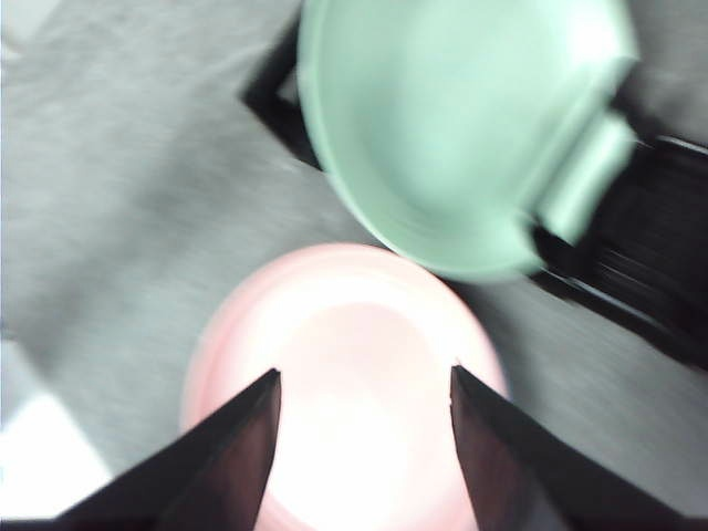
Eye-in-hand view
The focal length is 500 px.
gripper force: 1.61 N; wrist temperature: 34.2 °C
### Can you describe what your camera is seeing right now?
A pink plate and a pale green plate are on a grey surface, with dark gripper fingers at the bottom of the view and black parts around the green plate.

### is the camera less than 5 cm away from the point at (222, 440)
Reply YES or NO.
NO

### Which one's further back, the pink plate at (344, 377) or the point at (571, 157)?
It's the pink plate at (344, 377).

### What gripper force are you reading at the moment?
My gripper force reads 1.61 N.

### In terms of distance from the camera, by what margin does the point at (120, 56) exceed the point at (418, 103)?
Looks like 29.2 cm.

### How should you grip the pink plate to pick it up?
Gently, by its rim, keeping it level.

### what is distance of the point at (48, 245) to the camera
It's about 49.9 cm away.

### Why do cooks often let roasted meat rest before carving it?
Resting helps the meat keep more of its juices when it is cut.

